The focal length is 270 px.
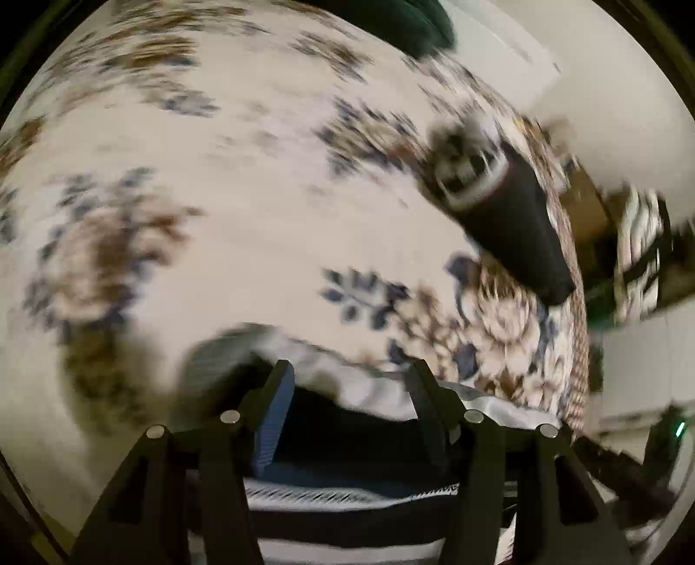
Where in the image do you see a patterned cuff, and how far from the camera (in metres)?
(508, 217), 0.338 metres

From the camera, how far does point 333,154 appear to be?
0.989ft

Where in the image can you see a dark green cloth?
(391, 21)

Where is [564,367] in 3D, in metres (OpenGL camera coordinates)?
(0.443, -0.147, -0.403)

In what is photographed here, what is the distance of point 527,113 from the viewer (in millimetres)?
1124

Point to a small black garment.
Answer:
(347,434)

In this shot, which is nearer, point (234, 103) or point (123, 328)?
point (123, 328)

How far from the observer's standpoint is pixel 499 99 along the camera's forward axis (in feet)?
3.260

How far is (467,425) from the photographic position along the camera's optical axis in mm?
73

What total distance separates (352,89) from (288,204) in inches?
12.54

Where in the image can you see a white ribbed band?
(369, 386)

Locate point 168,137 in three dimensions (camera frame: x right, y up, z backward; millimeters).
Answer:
(-211, 185, -213)

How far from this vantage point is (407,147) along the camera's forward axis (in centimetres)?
37.5

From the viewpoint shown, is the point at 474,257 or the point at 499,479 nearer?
the point at 499,479

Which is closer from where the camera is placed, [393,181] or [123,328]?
[123,328]

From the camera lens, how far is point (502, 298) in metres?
0.357

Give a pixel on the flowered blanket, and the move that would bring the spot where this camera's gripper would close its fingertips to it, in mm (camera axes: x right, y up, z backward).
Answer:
[239,208], offset (-107, 118, -99)

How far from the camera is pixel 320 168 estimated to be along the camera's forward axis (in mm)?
286

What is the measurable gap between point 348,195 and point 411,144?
194 millimetres

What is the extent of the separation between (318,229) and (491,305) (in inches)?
10.23

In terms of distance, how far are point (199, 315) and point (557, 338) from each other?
0.587m

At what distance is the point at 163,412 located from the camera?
0.514 feet
